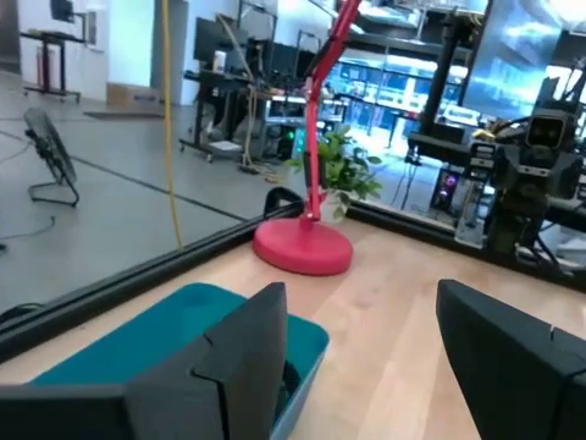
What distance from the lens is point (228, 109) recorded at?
191.68 inches

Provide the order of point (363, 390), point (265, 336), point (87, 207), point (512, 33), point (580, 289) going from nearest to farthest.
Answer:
1. point (265, 336)
2. point (363, 390)
3. point (580, 289)
4. point (512, 33)
5. point (87, 207)

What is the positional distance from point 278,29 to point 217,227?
10.035ft

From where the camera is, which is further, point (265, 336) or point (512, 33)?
point (512, 33)

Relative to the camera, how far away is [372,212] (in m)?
0.797

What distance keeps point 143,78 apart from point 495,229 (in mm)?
6163

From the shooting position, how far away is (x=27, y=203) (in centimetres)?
266.0

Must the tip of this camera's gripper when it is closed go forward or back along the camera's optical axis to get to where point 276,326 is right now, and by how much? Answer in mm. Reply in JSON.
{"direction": "back", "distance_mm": 19}

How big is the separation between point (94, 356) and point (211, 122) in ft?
16.535

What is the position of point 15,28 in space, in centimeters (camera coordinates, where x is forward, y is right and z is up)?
(522.5, -347.1, 239.8)

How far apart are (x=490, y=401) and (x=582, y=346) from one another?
2.2cm

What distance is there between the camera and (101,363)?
26.0 cm

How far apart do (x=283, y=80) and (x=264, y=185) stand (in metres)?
1.467

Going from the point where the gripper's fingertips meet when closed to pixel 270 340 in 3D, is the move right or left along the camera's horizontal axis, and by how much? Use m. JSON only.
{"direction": "left", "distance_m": 0.023}

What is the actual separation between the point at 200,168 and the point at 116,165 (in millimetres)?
811

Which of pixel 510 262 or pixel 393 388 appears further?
pixel 510 262

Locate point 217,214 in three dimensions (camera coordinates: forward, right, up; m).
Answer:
(3.125, -0.575, 0.042)

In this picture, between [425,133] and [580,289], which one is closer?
[580,289]

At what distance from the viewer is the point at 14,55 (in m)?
5.308

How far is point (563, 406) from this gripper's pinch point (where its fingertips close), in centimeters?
5.8

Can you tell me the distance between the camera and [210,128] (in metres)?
5.016

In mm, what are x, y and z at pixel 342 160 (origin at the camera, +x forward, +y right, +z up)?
(718, 91, 108)

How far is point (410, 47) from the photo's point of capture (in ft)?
13.807

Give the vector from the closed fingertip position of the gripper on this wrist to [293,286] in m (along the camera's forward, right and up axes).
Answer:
(0.383, -0.017, -0.062)

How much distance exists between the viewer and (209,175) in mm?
4041

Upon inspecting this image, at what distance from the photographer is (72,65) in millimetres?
5404

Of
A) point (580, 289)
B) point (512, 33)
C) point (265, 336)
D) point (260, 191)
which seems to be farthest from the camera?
point (260, 191)
